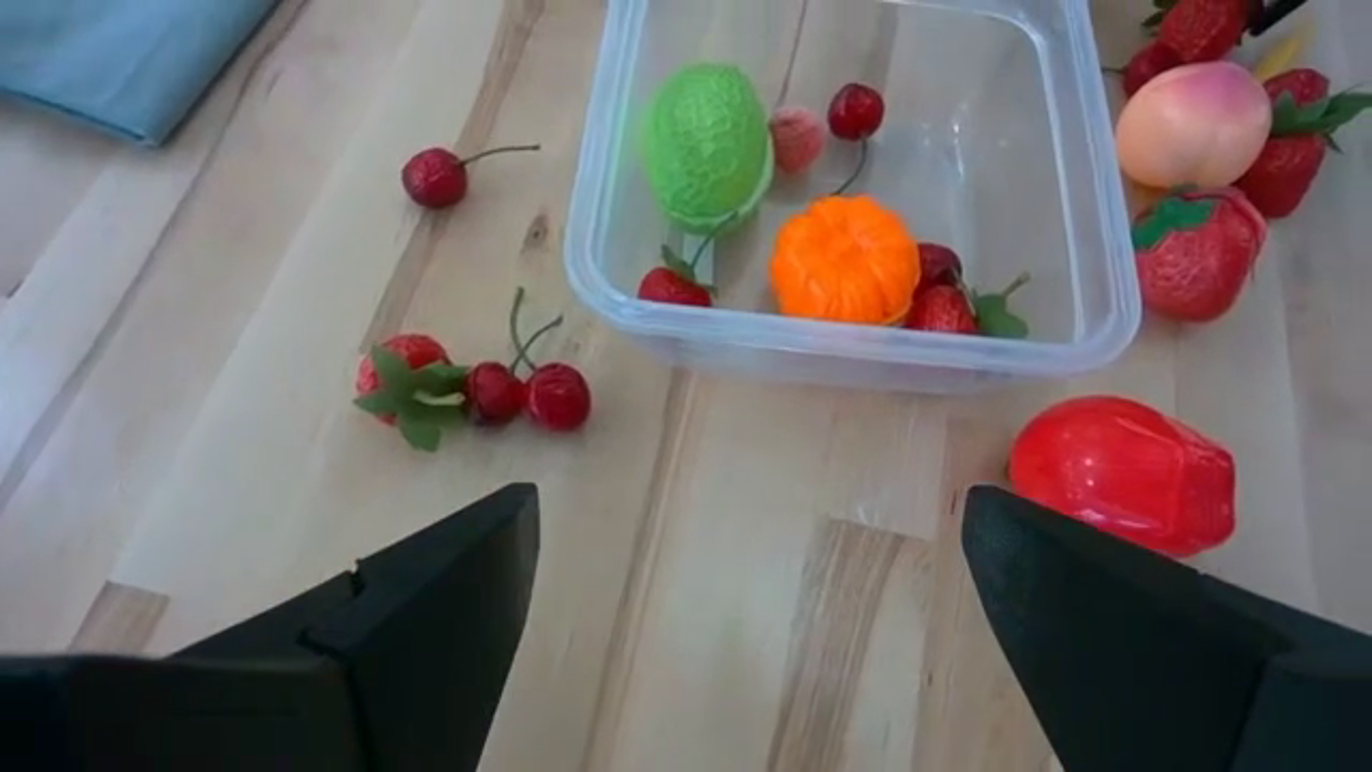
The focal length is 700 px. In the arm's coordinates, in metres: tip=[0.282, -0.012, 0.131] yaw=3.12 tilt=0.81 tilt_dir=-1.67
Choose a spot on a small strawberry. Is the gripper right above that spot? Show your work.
Small strawberry: pixel (404, 374)
Spot straight below the gripper: (694, 626)
Gap right in the picture ≈ -0.096 m
Gap up in the picture ≈ 0.072 m
Picture right, in the arm's axes = (cos(yaw), sin(yaw)) = (cos(3.12), sin(3.12)) = (-1.000, 0.022)
Picture up, in the arm's axes = (-sin(yaw), cos(yaw)) = (-0.022, -1.000)
Move = gap right · picture right + gap up · picture up = -0.096 · (-1.000, 0.022) + 0.072 · (-0.022, -1.000) = (0.094, -0.074) m
New position = tip + move = (0.282, -0.012) + (0.094, -0.074) = (0.376, -0.086) m
Length of the move = √(0.094² + (-0.074)²) = 0.120 m
Lined up (within 0.02 m)? 0.120 ≥ 0.02, so no
